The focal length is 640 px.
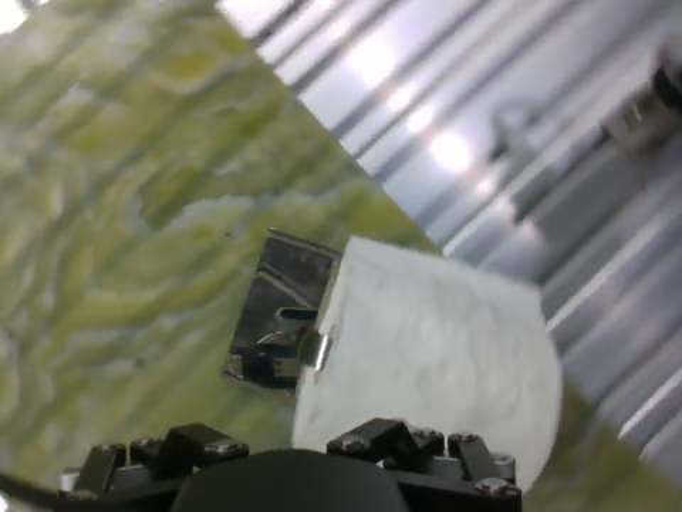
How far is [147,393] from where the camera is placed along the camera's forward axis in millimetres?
399

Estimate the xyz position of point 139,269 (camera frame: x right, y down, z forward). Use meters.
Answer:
(-0.128, 0.009, 0.400)

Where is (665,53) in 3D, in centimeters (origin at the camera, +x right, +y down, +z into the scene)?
(19.4, -12.1, 39.9)

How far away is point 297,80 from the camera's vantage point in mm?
411

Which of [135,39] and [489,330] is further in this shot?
[135,39]

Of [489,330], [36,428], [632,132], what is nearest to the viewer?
[489,330]

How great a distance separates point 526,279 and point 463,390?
5.74 inches

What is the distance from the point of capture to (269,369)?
0.399m

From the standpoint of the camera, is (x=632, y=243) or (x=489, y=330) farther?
(x=632, y=243)

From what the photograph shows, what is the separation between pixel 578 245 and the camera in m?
0.422

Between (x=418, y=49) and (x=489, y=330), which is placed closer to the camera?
(x=489, y=330)

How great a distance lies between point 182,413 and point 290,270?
112 mm

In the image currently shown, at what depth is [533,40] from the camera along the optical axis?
1.384 feet

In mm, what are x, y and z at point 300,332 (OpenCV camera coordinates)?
(-25, 48, 401)

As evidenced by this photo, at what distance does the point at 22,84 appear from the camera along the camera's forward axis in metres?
0.397

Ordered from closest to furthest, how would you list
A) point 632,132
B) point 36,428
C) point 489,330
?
1. point 489,330
2. point 36,428
3. point 632,132

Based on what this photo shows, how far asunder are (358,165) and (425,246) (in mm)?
67

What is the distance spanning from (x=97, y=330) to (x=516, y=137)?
0.294 metres

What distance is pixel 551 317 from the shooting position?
42.0 cm

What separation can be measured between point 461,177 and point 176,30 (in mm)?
205

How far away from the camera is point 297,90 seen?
411 millimetres

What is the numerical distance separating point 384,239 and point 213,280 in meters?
0.112

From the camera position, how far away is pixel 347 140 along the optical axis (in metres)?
0.412
